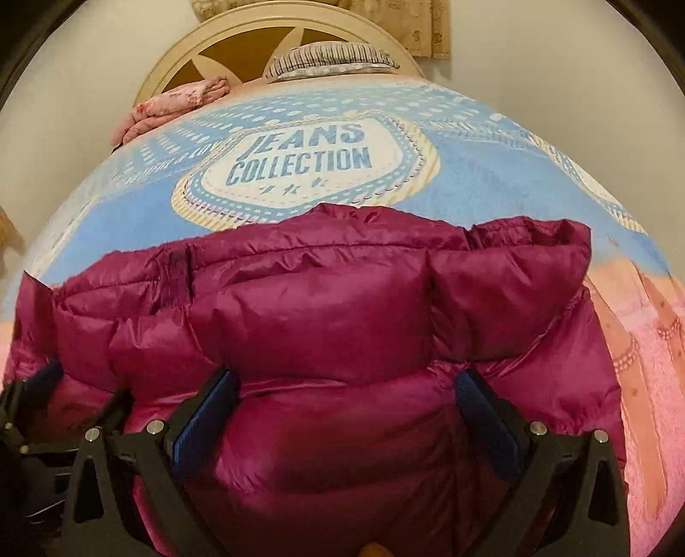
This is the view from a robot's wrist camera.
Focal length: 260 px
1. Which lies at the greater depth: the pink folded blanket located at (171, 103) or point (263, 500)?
pink folded blanket located at (171, 103)
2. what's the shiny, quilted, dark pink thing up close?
a puffer garment, like a jacket
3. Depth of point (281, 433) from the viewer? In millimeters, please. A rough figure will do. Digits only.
88
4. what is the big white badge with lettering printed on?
the blue bed cover
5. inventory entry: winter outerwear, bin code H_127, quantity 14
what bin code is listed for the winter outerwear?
H_127
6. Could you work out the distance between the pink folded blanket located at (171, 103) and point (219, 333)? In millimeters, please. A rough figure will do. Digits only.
1204
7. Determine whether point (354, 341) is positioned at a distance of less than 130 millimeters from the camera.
Yes
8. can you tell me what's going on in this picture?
two black grippers are at a shiny magenta puffer garment in front of a bed with a blue printed cover and an arched headboard.
